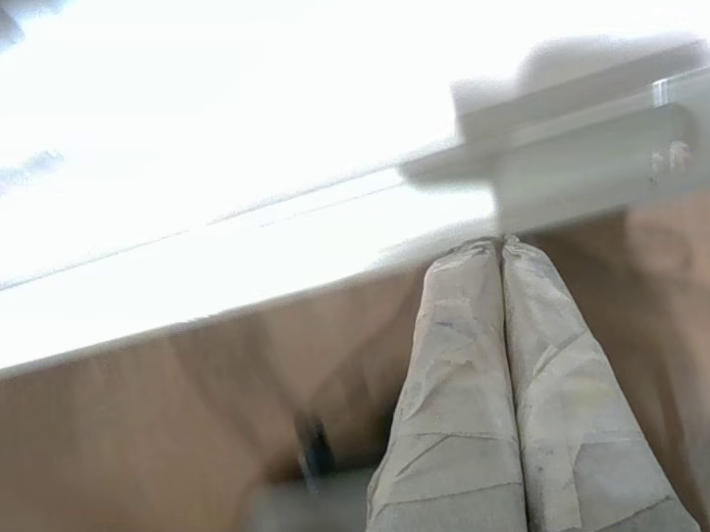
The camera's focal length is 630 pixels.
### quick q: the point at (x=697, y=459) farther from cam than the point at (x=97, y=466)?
nope

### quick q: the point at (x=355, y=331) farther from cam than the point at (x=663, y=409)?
yep

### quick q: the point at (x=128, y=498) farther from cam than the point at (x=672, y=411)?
yep

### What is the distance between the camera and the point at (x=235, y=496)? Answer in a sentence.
Its depth is about 101.4 centimeters.

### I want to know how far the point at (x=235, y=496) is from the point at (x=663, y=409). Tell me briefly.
Roughly 65.8 centimeters.

